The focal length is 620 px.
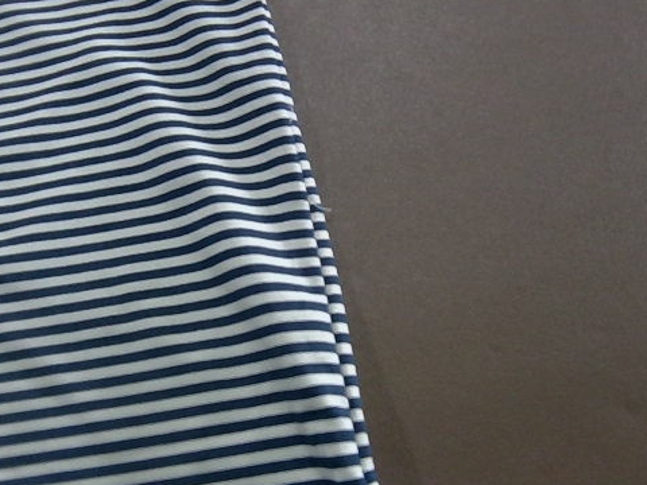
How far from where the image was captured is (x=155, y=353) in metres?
0.18

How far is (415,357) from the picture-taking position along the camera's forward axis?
181 millimetres

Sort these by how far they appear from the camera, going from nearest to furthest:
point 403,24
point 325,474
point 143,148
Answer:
point 325,474 → point 143,148 → point 403,24

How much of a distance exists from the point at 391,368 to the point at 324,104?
93 mm

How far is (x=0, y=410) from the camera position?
6.90 inches

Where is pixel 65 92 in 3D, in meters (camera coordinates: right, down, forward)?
(-0.091, -0.053, 0.217)

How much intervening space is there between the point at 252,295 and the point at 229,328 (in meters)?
0.01

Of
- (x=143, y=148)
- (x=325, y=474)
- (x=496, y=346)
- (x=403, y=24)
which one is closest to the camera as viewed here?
(x=325, y=474)

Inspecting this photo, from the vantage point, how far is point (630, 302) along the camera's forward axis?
0.18 m

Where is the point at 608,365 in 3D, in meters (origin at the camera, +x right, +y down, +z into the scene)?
(0.080, 0.035, 0.179)

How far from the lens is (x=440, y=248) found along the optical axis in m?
0.19

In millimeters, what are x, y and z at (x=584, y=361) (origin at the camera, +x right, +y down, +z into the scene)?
(73, 34, 179)

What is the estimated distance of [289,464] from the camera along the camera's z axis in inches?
6.46

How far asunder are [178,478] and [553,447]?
0.10 m

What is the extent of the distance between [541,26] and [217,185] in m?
0.12

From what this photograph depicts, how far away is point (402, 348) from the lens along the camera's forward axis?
0.18m

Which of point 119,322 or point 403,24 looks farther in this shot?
point 403,24

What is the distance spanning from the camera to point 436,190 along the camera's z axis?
201 mm

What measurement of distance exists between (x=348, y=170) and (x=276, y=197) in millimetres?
26

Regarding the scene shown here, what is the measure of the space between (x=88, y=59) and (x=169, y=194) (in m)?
0.06

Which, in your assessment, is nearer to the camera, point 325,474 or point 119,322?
point 325,474

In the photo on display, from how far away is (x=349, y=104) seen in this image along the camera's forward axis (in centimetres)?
21.5

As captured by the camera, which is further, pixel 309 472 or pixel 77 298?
pixel 77 298
